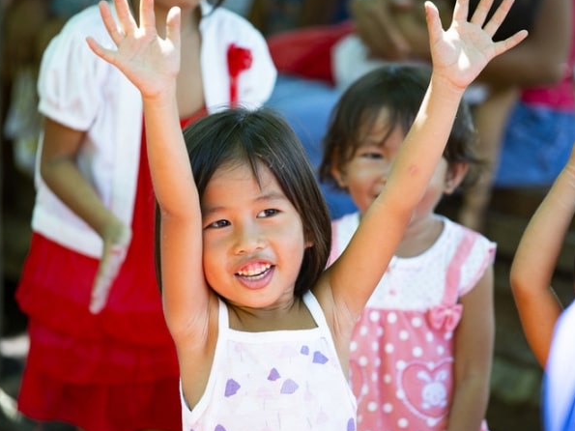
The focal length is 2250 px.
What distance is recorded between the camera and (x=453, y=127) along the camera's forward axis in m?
4.80

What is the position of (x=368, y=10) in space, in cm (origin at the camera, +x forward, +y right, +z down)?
(745, 27, -68)

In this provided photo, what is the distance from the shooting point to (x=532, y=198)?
790cm

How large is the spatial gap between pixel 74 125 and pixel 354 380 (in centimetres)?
86

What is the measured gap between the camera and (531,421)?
7301mm

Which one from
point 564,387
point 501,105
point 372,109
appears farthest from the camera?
point 501,105

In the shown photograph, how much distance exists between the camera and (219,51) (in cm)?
518

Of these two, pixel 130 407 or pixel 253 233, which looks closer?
pixel 253 233

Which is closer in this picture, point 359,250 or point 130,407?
point 359,250

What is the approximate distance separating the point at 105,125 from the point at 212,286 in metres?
1.27

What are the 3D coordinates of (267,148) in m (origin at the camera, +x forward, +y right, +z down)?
(3.89, -0.04, -0.12)

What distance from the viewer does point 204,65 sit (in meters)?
5.12

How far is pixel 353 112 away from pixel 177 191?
56.6 inches

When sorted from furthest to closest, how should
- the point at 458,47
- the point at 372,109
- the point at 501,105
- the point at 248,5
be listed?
the point at 248,5, the point at 501,105, the point at 372,109, the point at 458,47

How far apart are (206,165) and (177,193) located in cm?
32

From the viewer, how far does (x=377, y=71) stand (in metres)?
5.02

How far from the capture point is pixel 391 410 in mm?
4591

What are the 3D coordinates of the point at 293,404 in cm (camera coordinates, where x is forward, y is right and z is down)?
(370, 1, 31)

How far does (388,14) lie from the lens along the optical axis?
7.44 metres

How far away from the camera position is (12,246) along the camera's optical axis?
10.9 meters

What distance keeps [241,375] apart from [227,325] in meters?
0.13

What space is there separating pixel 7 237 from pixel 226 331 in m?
7.39

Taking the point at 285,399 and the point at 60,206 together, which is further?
the point at 60,206
